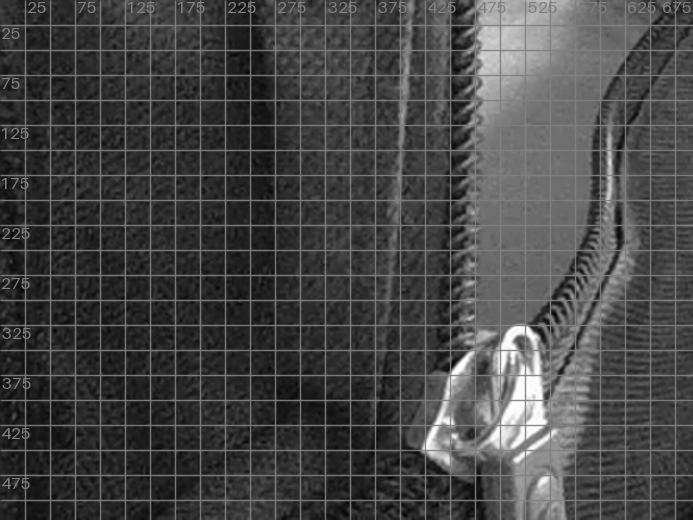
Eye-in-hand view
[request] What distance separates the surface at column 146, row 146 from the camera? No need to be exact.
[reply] Roughly 0.10 metres
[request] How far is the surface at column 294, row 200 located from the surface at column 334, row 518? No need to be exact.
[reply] Roughly 0.03 metres
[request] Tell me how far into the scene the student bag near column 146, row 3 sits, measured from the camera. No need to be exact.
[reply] Roughly 0.10 metres
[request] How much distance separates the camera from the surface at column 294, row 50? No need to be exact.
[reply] Roughly 0.09 metres
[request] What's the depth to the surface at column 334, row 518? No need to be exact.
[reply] Roughly 0.09 metres
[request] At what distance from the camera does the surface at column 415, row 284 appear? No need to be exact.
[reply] Roughly 0.10 metres
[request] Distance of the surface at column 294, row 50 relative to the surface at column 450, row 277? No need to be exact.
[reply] Roughly 0.03 metres
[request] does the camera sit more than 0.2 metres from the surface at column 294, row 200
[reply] No
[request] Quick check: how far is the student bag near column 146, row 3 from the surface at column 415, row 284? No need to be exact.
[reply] Roughly 0.04 metres
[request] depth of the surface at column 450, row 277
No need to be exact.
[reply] Roughly 0.10 metres
